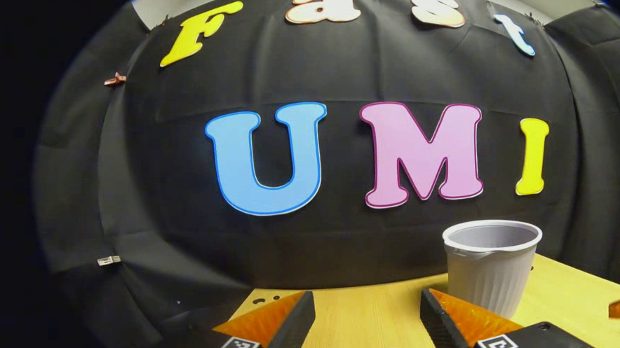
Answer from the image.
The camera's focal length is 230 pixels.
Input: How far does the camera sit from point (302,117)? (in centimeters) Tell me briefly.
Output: The range from the camera to point (302,117) is 50.8 cm.
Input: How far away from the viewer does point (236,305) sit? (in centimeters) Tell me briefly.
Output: The depth of point (236,305) is 56.8 cm.
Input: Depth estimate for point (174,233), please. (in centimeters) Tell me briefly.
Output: Relative to the camera, point (174,233) sits at a depth of 55.7 cm.
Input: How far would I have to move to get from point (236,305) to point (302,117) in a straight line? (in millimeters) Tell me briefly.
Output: The actual distance between point (236,305) and point (302,117) is close to 647 mm.
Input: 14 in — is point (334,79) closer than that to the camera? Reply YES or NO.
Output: NO
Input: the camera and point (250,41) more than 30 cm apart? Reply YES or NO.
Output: YES
